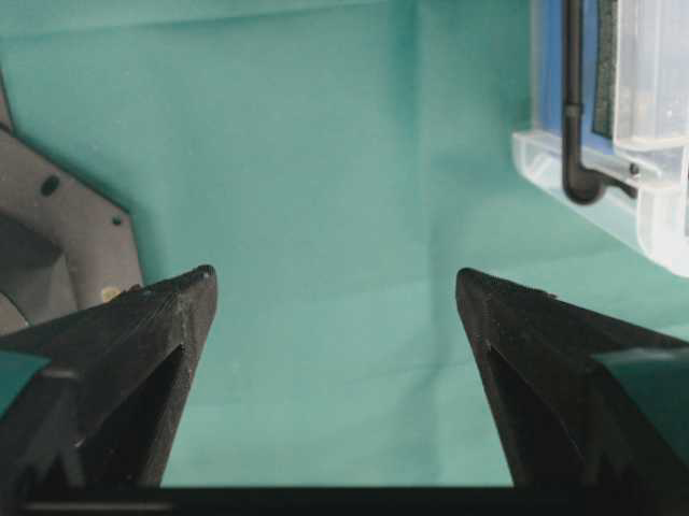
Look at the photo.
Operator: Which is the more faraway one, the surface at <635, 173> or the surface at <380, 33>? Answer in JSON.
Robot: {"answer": "surface at <380, 33>"}
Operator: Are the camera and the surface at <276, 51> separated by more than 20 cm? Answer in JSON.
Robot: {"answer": true}
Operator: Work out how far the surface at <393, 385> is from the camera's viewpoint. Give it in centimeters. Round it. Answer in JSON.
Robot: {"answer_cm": 48}
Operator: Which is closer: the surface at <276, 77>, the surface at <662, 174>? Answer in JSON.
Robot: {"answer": "surface at <662, 174>"}
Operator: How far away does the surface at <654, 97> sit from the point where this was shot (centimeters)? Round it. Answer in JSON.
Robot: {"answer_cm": 26}
